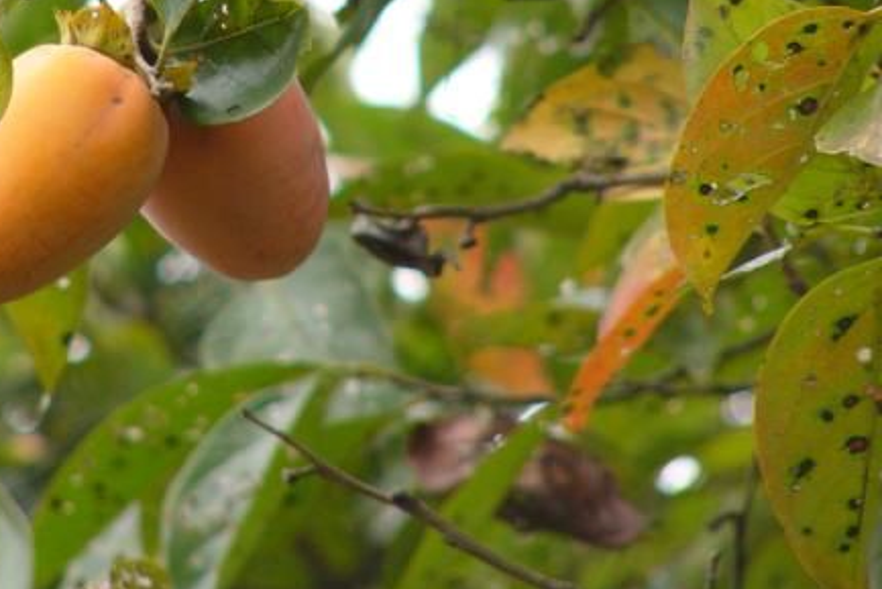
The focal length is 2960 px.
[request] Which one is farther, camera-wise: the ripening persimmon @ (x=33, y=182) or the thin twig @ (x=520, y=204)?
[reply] the thin twig
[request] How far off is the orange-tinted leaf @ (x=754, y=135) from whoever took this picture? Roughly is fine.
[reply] 58 cm
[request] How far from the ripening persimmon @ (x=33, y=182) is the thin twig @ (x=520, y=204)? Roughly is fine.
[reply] 20 cm
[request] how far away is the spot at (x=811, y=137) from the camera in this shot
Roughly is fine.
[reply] 58 cm
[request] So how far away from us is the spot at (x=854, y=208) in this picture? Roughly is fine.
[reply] 62 cm
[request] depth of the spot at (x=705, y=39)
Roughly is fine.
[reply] 61 cm
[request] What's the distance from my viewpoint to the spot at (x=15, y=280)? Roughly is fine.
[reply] 58 cm
